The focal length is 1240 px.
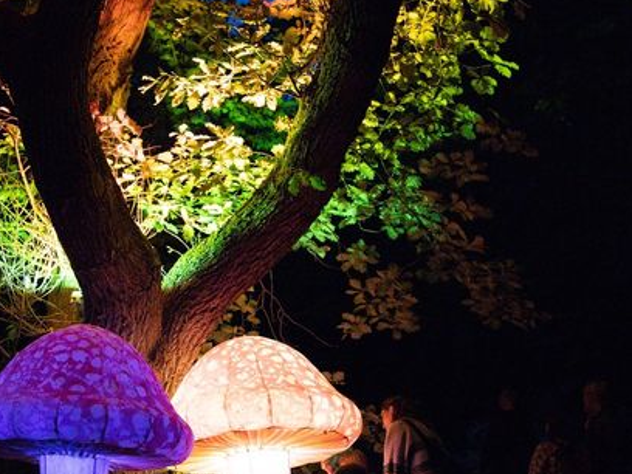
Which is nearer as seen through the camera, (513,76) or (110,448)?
(110,448)

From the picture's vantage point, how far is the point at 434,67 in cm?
1129

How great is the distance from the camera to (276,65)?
36.0 ft

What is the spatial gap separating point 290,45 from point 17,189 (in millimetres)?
2751

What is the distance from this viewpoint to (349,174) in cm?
1172

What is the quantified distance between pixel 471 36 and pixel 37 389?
18.5ft

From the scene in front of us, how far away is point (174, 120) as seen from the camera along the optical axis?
14169 millimetres

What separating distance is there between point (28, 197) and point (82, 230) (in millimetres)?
1891

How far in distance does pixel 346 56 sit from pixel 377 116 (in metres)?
2.30

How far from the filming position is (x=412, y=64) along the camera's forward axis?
37.1 ft

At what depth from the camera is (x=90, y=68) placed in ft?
32.3

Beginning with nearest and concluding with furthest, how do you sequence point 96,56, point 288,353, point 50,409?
1. point 50,409
2. point 288,353
3. point 96,56

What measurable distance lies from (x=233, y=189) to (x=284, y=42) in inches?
53.7

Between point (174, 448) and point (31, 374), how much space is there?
101cm

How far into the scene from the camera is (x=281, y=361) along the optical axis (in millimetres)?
8553

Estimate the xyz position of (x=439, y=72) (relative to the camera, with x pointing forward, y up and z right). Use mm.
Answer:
(11258, 1453, 1081)

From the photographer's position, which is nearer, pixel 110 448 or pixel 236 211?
pixel 110 448

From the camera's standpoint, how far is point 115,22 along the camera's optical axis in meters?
11.0

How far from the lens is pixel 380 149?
37.0ft

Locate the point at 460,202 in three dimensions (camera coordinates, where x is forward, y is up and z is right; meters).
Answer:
(11.17, 0.30, 1.28)

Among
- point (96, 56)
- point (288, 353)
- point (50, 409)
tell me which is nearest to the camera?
point (50, 409)

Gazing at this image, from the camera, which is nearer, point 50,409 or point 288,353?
point 50,409

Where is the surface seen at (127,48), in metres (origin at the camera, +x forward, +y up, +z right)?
(11.22, 1.69, -1.70)
